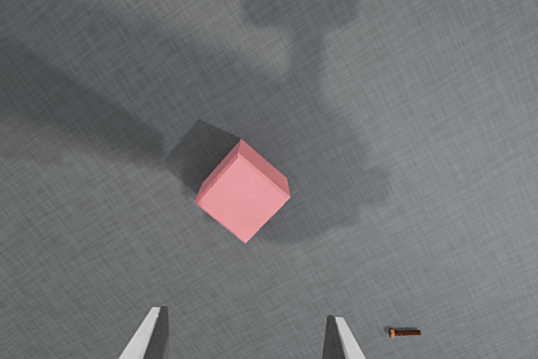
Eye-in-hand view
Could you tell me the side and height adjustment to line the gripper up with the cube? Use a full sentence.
For a straight-on approach to the cube, shift the end effector 0 cm left and 2 cm up.

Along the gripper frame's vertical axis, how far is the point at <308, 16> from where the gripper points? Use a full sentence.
In the wrist camera image, the vertical offset of the point at <308, 16> from the gripper's pointing line is 9 cm up.

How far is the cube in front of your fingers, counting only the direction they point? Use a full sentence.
For the fingertips to be even with the cube, the arm must advance 7 cm.

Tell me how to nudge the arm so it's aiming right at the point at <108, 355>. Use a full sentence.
In the wrist camera view, aligning the jaws with the point at <108, 355> takes a move of 9 cm left and 10 cm down.

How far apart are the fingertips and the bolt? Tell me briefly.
Straight-line range from the fingertips to the bolt: 15 cm.

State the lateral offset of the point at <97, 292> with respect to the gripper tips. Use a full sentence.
The left-right offset of the point at <97, 292> with respect to the end effector is 9 cm left.

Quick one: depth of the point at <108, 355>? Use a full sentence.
The point at <108, 355> has a depth from the camera of 24 cm.

